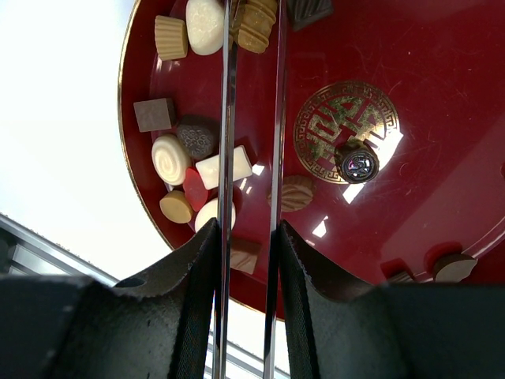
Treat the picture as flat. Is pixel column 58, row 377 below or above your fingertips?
Below
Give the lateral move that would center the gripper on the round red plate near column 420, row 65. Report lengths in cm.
Right by 10.5 cm
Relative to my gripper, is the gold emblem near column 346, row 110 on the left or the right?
Right
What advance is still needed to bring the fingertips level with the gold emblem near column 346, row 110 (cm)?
8.9 cm
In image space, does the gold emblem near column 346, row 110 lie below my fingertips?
No
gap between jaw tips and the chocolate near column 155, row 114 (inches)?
4.2 in
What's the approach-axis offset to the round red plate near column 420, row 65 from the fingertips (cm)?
9.8 cm
